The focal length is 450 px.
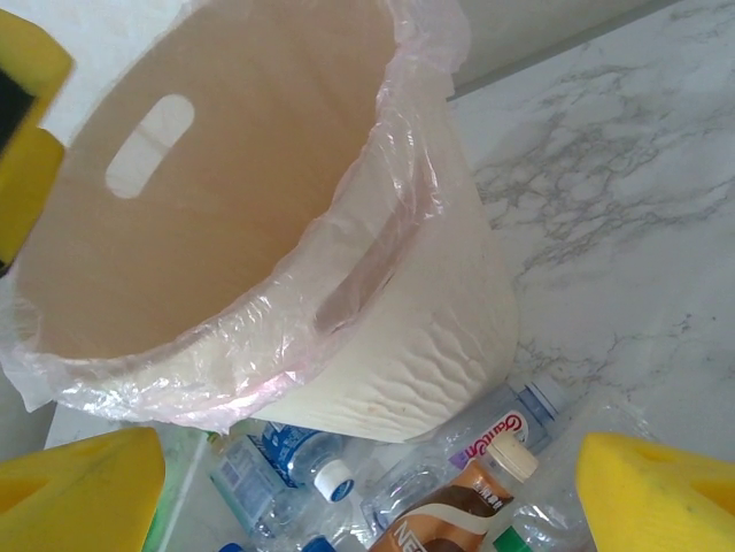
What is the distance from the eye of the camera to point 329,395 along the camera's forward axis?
23.6cm

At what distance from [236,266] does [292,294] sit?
26.7 centimetres

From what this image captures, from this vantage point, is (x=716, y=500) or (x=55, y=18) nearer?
(x=716, y=500)

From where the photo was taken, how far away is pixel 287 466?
397 millimetres

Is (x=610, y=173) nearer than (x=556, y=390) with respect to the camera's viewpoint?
No

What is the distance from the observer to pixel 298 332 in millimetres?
173

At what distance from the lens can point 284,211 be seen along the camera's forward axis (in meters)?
0.43

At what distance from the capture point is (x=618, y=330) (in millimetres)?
371

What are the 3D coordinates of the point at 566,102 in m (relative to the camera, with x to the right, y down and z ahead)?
(0.219, -0.194, 0.493)

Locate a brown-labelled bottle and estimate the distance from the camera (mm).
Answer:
(454, 512), 292 mm

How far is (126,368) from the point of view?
0.17 meters

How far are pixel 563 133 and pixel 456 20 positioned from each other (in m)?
0.34

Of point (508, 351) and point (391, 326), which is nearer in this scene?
point (391, 326)

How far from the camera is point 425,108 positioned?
16.2 centimetres

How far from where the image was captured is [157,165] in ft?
1.13

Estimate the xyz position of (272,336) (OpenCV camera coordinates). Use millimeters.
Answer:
(-35, 21, 167)

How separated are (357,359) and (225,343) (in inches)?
2.88

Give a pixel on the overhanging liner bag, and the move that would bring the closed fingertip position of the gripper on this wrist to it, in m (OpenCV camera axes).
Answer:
(287, 311), offset (-0.029, -0.025, 0.069)

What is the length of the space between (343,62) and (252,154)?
0.12 meters
